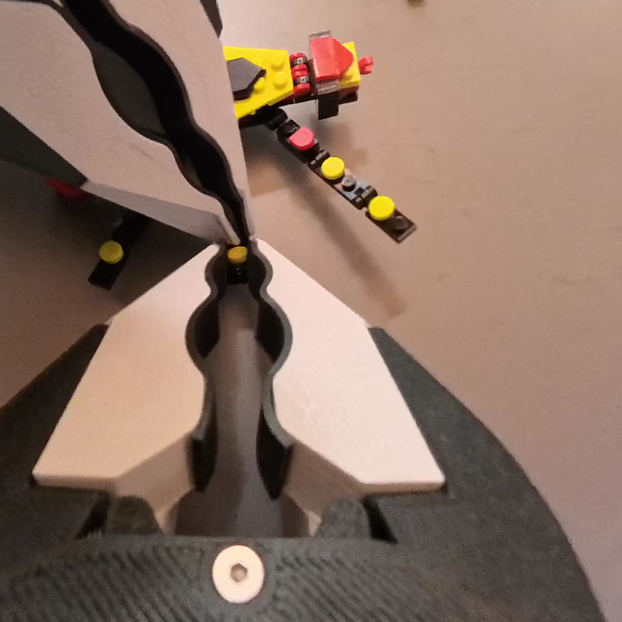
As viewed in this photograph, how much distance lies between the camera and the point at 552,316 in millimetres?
173

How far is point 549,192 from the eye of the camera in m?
0.185

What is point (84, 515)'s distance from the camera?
0.186 feet

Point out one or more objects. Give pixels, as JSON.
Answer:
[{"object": "yellow round stud", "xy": [236, 254]}]

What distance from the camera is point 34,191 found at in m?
0.154

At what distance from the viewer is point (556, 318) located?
0.568 feet

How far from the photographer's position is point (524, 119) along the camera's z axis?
0.191 m

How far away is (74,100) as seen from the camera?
0.298 feet

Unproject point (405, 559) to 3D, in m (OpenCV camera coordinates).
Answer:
(0.010, 0.030, 0.056)

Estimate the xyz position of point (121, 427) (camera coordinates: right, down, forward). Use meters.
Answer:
(-0.033, 0.020, 0.069)

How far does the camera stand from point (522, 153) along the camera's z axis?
0.614ft

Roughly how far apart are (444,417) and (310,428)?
2.4 centimetres
